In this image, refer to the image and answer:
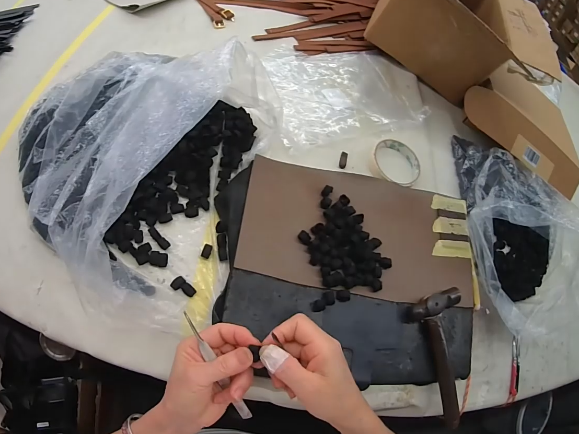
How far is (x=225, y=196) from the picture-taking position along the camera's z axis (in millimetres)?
389

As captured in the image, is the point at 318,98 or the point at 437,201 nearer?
the point at 437,201

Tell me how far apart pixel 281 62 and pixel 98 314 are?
0.482 meters

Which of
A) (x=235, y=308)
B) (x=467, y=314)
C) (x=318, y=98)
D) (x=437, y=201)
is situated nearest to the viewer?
(x=235, y=308)

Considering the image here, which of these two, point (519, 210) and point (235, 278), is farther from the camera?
point (519, 210)

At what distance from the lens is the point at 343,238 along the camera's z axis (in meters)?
0.388

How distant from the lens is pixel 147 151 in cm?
25.6

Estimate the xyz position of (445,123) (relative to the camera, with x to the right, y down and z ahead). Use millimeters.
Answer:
(322, -176, 578)

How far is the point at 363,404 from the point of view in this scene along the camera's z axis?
24.2cm

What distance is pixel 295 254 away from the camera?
0.377 m

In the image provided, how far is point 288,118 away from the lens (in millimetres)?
462

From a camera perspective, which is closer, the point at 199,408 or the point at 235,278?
the point at 199,408

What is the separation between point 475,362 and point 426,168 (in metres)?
0.328

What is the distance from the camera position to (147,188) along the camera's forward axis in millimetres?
375

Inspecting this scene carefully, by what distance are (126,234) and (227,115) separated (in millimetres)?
216

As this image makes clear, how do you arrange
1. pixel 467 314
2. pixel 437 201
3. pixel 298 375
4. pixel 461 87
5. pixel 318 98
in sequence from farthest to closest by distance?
pixel 461 87, pixel 318 98, pixel 437 201, pixel 467 314, pixel 298 375

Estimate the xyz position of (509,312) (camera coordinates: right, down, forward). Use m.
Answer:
(0.357, 0.160, 0.413)

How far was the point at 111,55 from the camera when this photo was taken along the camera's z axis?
34.4cm

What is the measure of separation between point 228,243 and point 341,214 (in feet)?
0.469

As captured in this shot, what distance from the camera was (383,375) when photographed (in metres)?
0.347

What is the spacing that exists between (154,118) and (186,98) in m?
0.038

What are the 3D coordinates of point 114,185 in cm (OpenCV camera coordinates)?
(-14.6, -2.4, 24.1)

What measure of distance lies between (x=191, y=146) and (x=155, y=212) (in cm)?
9.6
